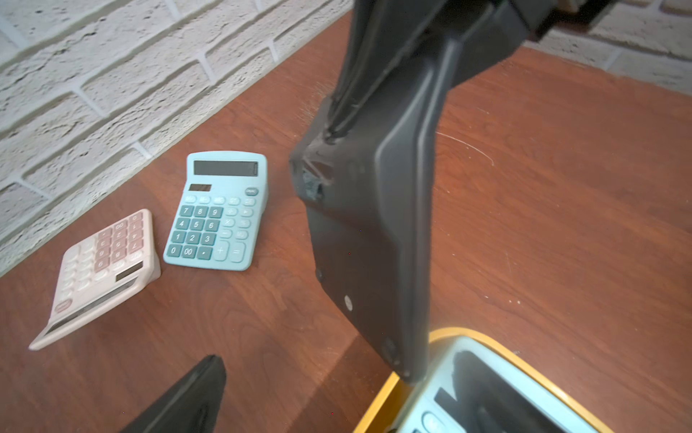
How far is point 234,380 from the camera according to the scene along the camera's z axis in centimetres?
24.6

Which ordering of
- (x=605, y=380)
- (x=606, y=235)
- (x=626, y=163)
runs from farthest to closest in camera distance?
(x=626, y=163) > (x=606, y=235) > (x=605, y=380)

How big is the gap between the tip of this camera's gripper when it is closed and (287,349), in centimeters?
18.2

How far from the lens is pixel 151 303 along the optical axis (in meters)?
0.29

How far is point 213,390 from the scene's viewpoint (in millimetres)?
83

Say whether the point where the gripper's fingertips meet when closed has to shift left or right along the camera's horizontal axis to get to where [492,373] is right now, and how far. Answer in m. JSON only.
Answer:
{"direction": "right", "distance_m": 0.050}

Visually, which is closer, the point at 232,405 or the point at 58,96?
the point at 232,405

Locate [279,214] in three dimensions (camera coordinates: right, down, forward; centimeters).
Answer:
(-8.1, -1.1, 32.5)

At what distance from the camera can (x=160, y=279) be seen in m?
0.31

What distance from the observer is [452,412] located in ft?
0.53

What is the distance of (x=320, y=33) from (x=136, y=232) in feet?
1.61

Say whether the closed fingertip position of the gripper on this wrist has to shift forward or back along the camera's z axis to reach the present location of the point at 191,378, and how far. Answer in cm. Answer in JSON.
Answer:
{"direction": "back", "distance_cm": 1.9}

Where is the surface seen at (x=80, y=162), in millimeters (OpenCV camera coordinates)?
(-415, -92, 387)

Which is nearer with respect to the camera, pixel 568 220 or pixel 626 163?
pixel 568 220

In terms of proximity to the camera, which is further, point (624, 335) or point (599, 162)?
point (599, 162)

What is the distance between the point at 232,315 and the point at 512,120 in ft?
1.46

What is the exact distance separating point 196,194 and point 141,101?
0.21 meters

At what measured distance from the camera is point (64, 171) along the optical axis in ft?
1.25

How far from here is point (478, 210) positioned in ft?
0.97

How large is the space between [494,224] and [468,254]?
0.162 feet

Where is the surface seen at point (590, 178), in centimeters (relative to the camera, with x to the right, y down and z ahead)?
(30.7, -5.2, 29.7)

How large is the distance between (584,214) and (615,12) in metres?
0.30

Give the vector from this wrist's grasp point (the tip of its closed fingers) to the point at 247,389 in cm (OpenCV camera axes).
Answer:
(-9.3, 10.4, 14.6)

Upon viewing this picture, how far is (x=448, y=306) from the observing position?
25.2 centimetres

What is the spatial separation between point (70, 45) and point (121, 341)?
361 millimetres

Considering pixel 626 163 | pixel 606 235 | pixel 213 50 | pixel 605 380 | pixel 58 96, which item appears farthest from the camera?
pixel 213 50

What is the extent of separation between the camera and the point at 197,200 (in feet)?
1.06
